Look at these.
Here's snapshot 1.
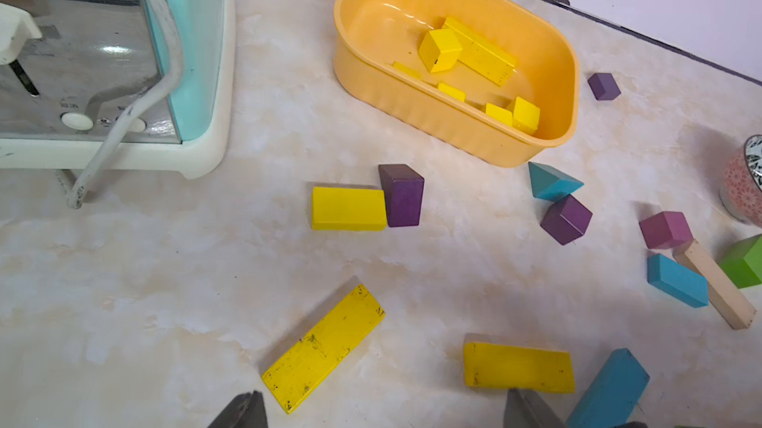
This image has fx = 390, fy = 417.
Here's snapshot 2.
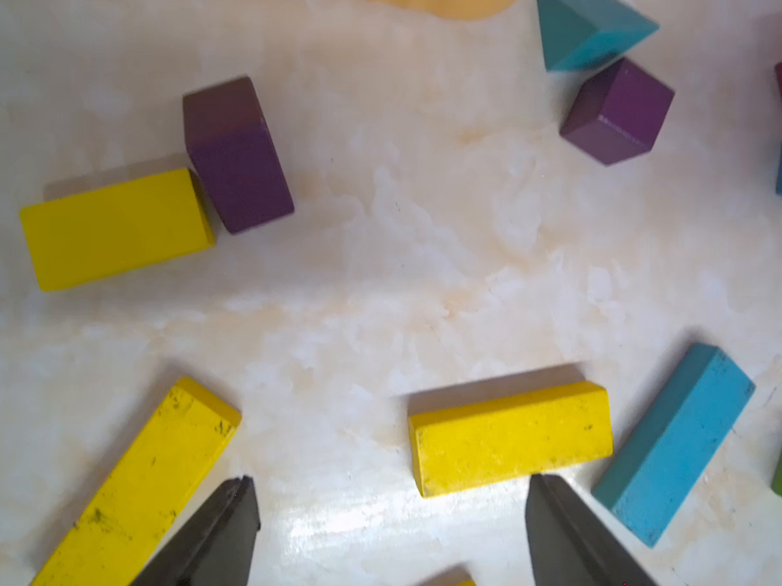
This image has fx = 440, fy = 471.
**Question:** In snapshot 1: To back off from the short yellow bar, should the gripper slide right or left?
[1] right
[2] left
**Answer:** 2

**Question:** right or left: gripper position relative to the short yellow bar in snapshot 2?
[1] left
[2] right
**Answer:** 2

